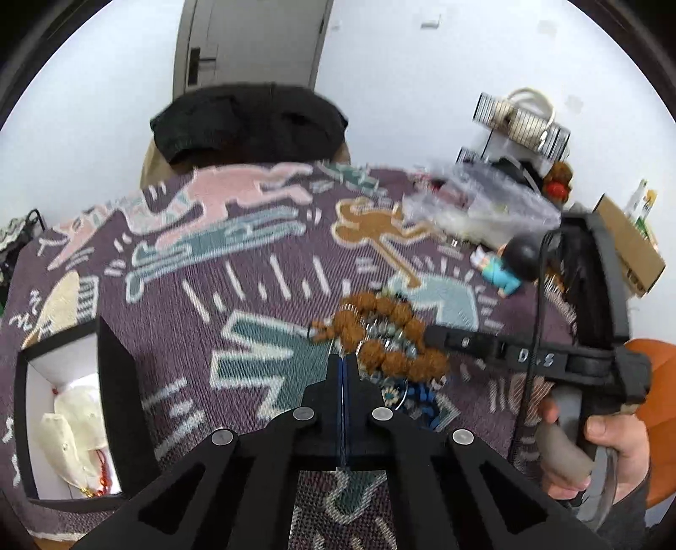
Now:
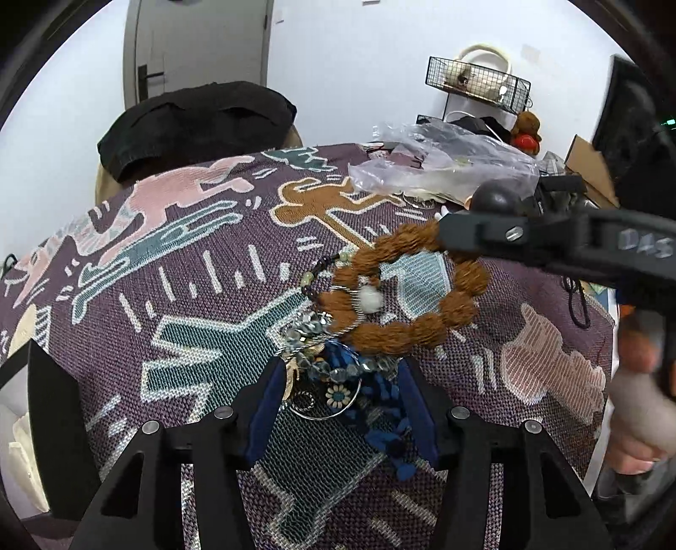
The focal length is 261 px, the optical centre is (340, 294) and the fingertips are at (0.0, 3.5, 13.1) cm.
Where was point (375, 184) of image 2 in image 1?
[424, 219]
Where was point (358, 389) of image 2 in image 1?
[409, 394]
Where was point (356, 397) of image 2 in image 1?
[406, 400]
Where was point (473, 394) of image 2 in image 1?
[486, 411]
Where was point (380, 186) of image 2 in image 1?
[427, 221]
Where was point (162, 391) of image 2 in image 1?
[233, 381]
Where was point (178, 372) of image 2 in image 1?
[251, 365]
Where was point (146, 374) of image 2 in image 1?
[217, 363]
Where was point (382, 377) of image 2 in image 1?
[426, 387]
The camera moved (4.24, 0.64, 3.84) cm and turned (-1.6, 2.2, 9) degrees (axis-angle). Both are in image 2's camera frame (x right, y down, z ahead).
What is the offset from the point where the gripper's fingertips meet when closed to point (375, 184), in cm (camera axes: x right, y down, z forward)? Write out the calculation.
Match in image 1: (424, 219)
Lens distortion: too large to triangulate
Depth ≈ 29.5 cm
Right of the camera ≈ 4.3 cm
Down from the camera ≈ -13.3 cm
Offset = (right, down, depth) - fingertips = (4.3, -13.3, 29.5) - (0.0, 3.5, 13.1) = (4.3, -16.8, 16.4) cm
Between the fingers? no
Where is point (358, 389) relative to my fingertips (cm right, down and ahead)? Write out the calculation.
Match in image 1: (409, 394)
Lens distortion: too large to triangulate
Depth ≈ 14.0 cm
Right of the camera ≈ 1.0 cm
Down from the camera ≈ 5.4 cm
Offset = (right, down, depth) - fingertips = (1.0, 5.4, 14.0) - (0.0, 3.5, 13.1) = (1.0, 1.9, 0.9) cm
Between the fingers? no
